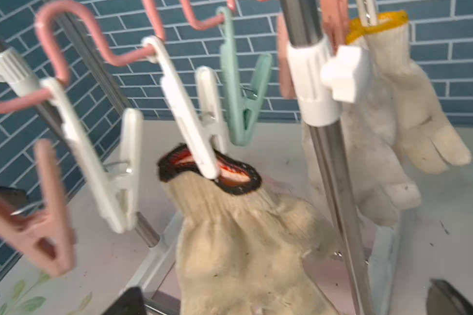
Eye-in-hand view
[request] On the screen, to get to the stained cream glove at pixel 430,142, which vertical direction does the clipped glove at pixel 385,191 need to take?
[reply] up
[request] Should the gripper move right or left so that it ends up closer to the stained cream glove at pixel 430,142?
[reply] right
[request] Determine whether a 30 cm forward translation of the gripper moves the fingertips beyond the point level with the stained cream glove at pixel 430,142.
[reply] Yes
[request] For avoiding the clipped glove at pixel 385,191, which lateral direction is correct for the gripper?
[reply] left
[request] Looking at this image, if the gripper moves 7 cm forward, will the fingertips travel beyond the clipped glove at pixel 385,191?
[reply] No
